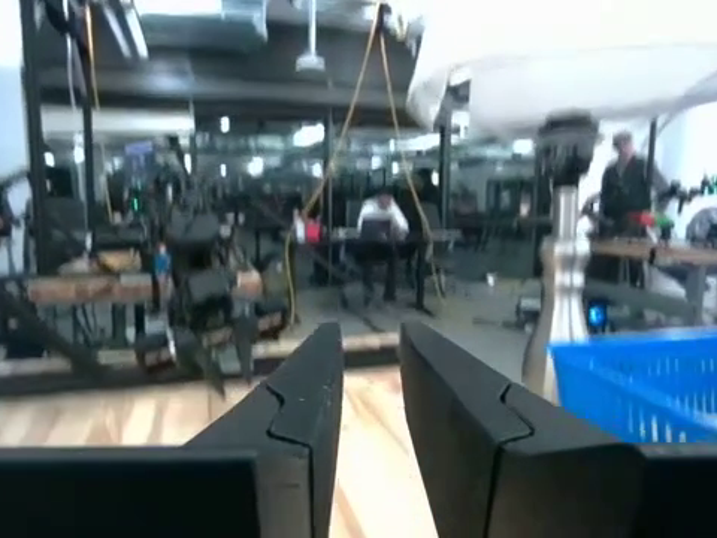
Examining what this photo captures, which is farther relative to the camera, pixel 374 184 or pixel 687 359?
pixel 374 184

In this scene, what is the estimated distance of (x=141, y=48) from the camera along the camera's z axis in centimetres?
425.1

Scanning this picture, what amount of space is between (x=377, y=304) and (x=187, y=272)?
414.3 centimetres

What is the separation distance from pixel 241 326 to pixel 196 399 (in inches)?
6.91

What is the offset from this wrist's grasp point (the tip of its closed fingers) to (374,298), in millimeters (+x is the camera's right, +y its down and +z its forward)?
(142, 267, 4716)

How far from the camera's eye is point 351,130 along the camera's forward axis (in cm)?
472.9

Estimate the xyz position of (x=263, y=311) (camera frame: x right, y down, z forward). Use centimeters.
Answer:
(-11.8, 5.2, 60.0)

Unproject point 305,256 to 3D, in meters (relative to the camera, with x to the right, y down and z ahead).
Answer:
(-0.499, -0.119, 4.543)

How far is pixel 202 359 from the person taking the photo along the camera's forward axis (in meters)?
0.56

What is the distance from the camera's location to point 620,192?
3689 millimetres

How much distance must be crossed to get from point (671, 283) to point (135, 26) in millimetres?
4729

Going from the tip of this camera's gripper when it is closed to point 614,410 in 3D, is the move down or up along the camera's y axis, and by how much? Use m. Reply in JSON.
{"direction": "down", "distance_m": 0.053}

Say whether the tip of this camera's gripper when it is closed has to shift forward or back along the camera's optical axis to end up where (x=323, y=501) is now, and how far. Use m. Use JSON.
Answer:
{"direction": "back", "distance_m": 0.035}

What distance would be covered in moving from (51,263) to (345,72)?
354.1 centimetres

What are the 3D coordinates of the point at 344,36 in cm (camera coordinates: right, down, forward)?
(-13.9, -221.4, 462.5)

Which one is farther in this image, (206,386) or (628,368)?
(206,386)

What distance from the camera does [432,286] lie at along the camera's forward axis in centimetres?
501.3

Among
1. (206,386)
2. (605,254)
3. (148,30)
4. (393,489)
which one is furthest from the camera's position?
(148,30)

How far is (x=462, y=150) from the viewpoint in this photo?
16.356 feet

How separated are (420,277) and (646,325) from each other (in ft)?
6.79

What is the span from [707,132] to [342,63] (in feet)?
9.97

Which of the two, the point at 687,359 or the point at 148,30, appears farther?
the point at 148,30

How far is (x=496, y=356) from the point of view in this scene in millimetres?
3345

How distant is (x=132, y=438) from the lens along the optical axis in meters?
0.56

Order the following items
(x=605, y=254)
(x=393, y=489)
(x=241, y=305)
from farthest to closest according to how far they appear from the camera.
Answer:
1. (x=605, y=254)
2. (x=241, y=305)
3. (x=393, y=489)

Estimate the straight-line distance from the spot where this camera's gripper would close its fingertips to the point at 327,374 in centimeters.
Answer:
3.1

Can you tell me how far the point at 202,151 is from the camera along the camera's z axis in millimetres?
4400
